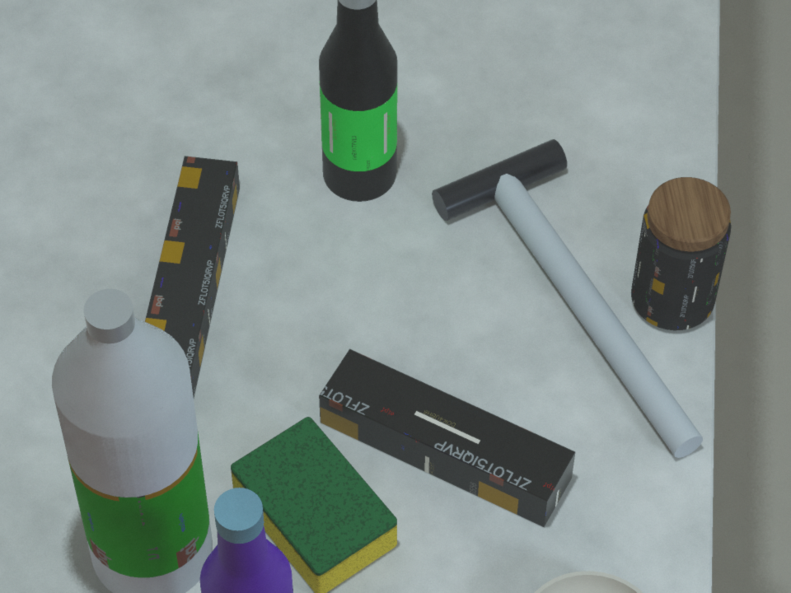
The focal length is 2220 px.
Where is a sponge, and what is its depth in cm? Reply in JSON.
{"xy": [316, 506], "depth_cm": 158.7}
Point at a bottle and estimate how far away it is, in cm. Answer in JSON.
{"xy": [133, 450], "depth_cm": 140.9}
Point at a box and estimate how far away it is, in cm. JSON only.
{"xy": [194, 254], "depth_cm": 171.3}
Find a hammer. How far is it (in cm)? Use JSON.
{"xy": [569, 279], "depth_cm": 171.6}
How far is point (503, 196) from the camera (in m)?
1.765
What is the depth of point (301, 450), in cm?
161.3
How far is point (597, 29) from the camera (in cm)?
189.2
